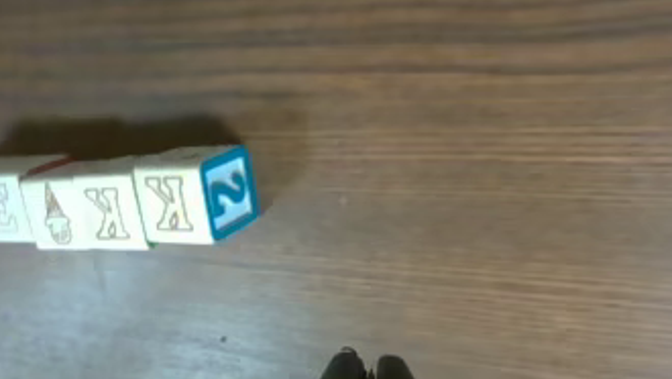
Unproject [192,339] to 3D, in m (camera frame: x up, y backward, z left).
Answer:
(-0.065, -0.296, 0.062)

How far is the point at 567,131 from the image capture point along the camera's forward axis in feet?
0.649

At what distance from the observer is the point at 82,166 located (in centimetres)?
27.2

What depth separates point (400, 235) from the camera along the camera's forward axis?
23.5cm

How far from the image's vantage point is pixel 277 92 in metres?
0.239

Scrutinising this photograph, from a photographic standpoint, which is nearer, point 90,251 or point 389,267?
point 389,267

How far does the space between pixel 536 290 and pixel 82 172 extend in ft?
0.574

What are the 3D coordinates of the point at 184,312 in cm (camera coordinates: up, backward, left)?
(-5.3, -29.3, 6.5)

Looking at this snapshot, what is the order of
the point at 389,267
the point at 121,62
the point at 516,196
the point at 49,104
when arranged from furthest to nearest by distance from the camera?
the point at 49,104, the point at 121,62, the point at 389,267, the point at 516,196

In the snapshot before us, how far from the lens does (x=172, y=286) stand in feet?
0.957

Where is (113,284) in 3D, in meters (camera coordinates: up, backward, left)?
(-0.043, -0.308, 0.101)

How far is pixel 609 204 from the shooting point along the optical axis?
0.199 metres

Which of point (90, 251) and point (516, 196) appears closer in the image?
point (516, 196)

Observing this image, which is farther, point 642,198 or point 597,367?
point 597,367

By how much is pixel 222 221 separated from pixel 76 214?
0.207ft

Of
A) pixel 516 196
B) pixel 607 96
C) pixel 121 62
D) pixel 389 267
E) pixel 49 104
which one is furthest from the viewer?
pixel 49 104

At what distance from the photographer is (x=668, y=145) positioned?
0.186 m

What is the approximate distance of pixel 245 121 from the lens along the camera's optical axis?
24.9 cm

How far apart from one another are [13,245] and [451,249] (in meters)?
0.223

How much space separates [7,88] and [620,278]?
26.6 centimetres

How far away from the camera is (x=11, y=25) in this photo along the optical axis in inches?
11.36

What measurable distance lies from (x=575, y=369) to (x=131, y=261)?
0.619 ft

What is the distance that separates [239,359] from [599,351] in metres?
0.147
